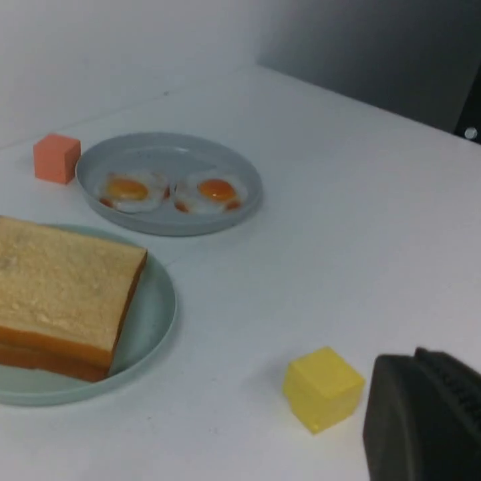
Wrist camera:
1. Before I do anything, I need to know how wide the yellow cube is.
Best guess: 0.048 m.
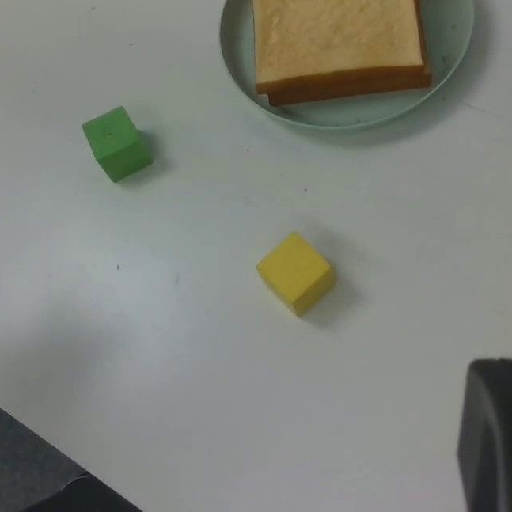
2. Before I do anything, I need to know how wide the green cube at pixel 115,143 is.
Best guess: 0.037 m.
